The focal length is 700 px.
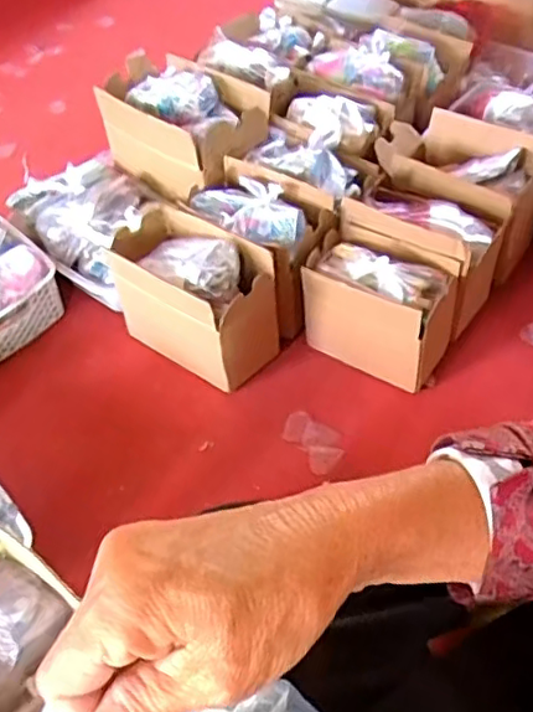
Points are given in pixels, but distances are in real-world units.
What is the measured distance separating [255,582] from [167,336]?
0.773 metres

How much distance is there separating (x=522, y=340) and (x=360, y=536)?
817mm

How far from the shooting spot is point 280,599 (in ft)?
0.747

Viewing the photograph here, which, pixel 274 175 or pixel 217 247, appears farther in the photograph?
pixel 274 175

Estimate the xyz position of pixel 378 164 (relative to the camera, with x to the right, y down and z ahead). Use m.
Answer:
(0.163, -0.278, 1.010)

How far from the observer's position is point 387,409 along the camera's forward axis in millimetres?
978

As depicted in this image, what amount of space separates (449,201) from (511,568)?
29.47 inches

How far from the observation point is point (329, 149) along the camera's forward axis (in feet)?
3.288

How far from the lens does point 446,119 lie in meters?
1.045

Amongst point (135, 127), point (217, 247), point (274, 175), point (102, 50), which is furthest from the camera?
point (102, 50)

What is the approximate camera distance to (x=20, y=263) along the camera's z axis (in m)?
1.012

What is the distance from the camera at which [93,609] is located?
22.0 cm

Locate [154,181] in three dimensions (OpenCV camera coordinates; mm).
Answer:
(-186, -289, 1156)

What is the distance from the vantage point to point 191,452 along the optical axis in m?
0.940

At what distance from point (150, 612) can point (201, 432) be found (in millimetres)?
733

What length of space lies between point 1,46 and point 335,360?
126.2 cm

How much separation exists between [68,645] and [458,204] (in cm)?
86.1

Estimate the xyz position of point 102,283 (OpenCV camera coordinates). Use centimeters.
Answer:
(-24.6, -10.9, 104.3)

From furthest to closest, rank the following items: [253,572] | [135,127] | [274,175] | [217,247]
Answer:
[135,127] → [274,175] → [217,247] → [253,572]

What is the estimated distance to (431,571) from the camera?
281 millimetres

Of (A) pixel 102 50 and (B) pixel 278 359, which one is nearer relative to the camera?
(B) pixel 278 359

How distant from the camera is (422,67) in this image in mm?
1163

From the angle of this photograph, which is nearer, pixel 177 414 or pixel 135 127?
pixel 177 414
